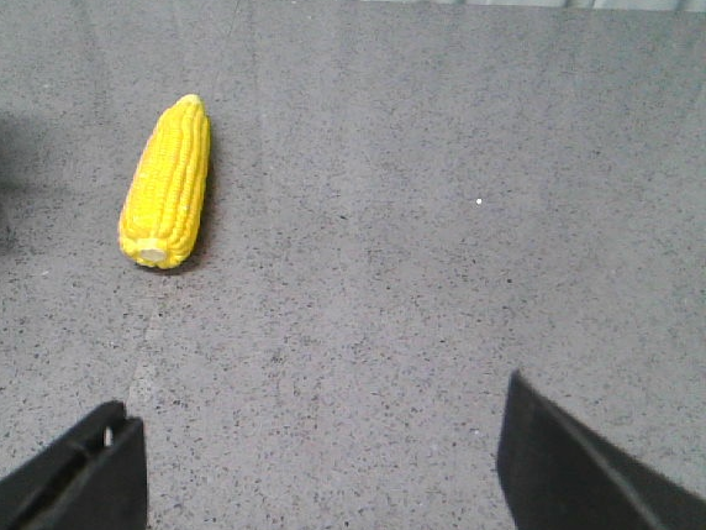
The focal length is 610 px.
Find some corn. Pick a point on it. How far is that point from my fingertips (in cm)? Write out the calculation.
Where the fingertips would meet: pixel (322, 440), depth ≈ 11.7 cm
Corn: pixel (161, 213), depth ≈ 39.2 cm
Forward = object depth - fingertip depth = 39.2 - 11.7 = 27.5 cm
Right of the fingertips ≈ -9.7 cm
Down from the fingertips ≈ -7.1 cm
Straight-line distance = √(forward² + right² + down²) = √(27.5² + (-9.7)² + (-7.1)²) = 30.0 cm
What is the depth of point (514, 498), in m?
0.110
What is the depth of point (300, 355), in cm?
37.4
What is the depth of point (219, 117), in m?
0.540
